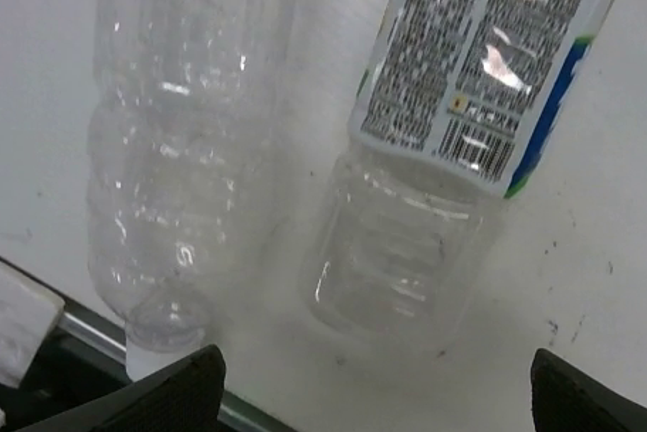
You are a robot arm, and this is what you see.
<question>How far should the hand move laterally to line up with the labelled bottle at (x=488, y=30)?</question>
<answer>Right by 31mm.</answer>
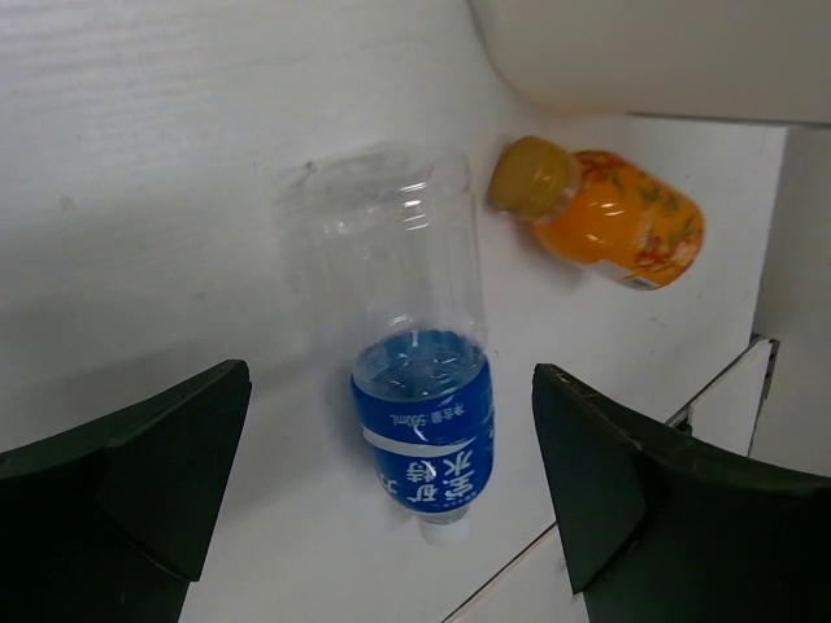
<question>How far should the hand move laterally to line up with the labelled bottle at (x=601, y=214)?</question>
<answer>Right by 105mm.</answer>
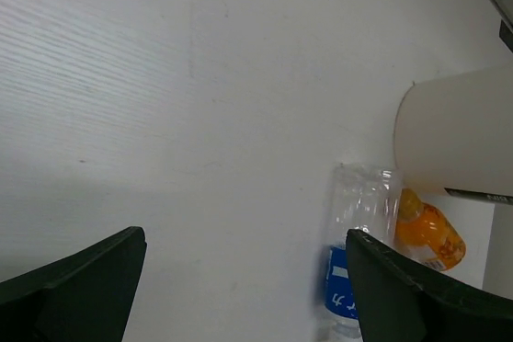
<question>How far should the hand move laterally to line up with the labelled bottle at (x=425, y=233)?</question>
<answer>Right by 221mm.</answer>
